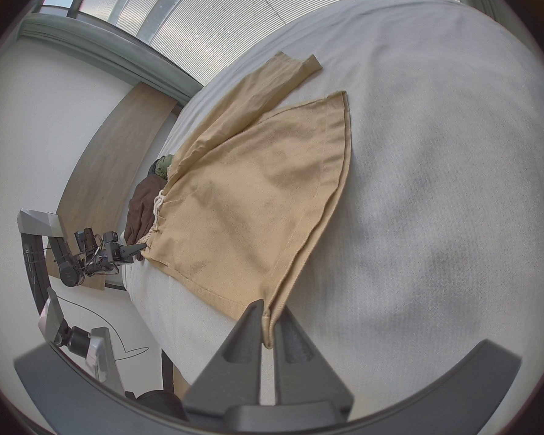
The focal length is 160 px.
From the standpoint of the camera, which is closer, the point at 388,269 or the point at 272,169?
the point at 388,269

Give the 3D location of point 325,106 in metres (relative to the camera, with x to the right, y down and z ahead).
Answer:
(0.061, -0.125, 0.152)

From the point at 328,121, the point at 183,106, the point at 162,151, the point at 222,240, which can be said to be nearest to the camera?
the point at 328,121

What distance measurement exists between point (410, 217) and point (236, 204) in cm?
15.7

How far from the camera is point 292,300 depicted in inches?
4.54

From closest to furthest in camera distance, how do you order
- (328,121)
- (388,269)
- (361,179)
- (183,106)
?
(388,269)
(361,179)
(328,121)
(183,106)

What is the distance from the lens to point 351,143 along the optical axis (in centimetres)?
12.4

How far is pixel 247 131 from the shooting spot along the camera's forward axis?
21.2 centimetres

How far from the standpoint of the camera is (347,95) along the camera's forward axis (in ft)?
0.458

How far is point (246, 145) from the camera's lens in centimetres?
20.7

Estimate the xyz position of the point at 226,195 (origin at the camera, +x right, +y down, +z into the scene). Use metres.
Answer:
(-0.055, -0.026, 0.185)

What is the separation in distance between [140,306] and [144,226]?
256 millimetres

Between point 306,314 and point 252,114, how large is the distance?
26.9cm

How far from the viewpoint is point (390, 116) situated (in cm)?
10.6

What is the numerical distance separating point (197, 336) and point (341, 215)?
222 millimetres

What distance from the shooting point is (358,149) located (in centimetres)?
11.9

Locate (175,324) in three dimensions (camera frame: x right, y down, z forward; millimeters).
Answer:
(-159, 178, 204)

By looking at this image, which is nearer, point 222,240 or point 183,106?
point 222,240

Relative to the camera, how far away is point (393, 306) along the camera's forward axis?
7.4 centimetres

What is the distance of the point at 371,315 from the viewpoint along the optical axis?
0.080m

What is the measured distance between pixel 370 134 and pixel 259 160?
12.2 cm

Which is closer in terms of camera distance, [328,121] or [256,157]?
[328,121]

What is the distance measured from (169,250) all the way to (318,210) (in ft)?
0.861
